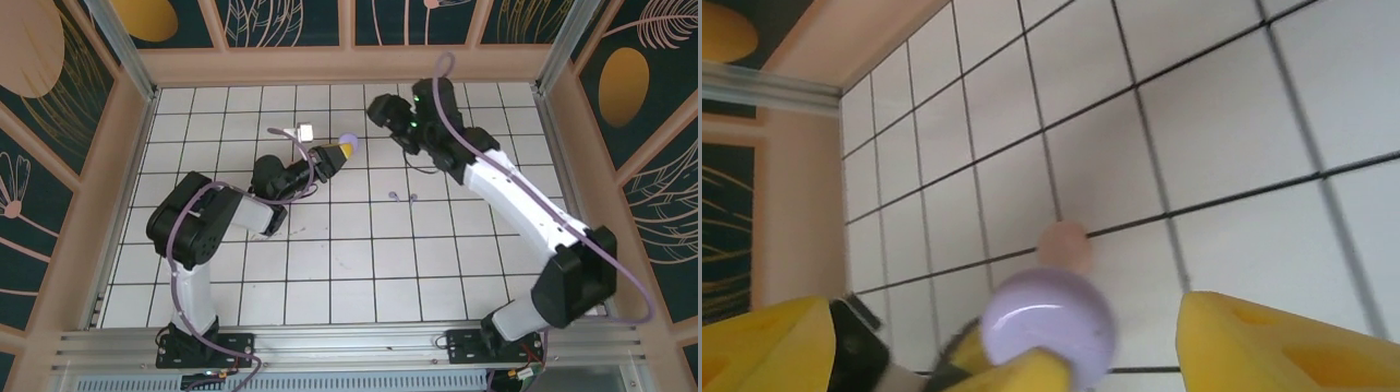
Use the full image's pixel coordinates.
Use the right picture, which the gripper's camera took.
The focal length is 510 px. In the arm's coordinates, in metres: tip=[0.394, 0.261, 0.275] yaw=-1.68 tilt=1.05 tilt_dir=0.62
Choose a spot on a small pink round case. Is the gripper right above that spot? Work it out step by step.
Small pink round case: pixel (1067, 242)
Spot straight below the gripper: (1394, 273)
Gap right in the image ≈ -0.202 m
Gap up in the image ≈ 0.023 m
Image right, in the arm's axes = (cos(yaw), sin(yaw)) = (cos(-1.68), sin(-1.68)) = (-0.109, -0.994)
Image up, in the arm's axes = (-sin(yaw), cos(yaw)) = (0.994, -0.109)
Move = gap right × image right + gap up × image up = -0.202 × (-0.109, -0.994) + 0.023 × (0.994, -0.109) = (0.045, 0.198) m
Target = tip + move = (0.394, 0.261) + (0.045, 0.198) = (0.439, 0.459) m
Distance to move = √(0.045² + 0.198²) = 0.203 m
Lined up (within 0.02 m)? 0.203 ≥ 0.02, so no
